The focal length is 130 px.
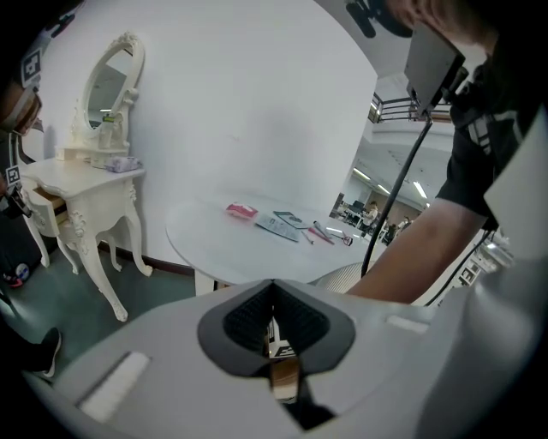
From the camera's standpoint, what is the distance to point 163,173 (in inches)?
21.83

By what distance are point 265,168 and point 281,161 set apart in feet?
0.328

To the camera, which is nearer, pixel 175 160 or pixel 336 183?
pixel 175 160

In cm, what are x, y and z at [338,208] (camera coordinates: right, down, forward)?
(229.0, -37.0, 424.5)

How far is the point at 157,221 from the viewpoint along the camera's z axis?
0.650m

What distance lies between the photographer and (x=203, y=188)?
64.7 cm

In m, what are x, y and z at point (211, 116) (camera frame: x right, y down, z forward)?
(-0.301, -0.508, 0.502)

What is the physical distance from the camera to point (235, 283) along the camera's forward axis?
7.45 inches

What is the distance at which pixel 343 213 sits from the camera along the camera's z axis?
4579 millimetres

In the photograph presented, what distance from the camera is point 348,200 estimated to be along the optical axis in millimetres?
4746

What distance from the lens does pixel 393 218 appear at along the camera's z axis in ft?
13.792

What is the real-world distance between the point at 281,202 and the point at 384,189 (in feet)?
18.471

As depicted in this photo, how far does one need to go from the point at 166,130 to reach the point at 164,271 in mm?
1016

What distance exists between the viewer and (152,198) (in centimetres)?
58.7

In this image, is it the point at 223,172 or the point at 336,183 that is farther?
the point at 336,183

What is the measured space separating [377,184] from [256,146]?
5.584 metres

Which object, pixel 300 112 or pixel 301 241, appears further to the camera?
pixel 300 112
